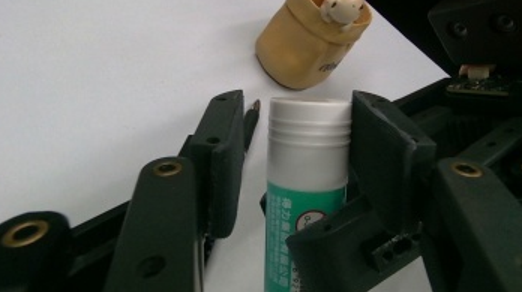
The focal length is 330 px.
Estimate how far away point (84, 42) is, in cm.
23.0
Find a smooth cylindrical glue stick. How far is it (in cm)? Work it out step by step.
Position in the image: (308, 129)
Endpoints: (267, 195), (343, 199)
Size in the image = sqrt((343 - 267)^2 + (199 - 195)^2) = 76 px
Real size: about 2.1 cm
Distance = focal length * real size / size in the image = 330 * 2.1 / 76 = 9.1 cm
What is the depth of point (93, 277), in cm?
6.4
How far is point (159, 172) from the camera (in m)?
0.065
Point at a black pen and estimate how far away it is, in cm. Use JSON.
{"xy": [251, 119], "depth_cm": 24.2}
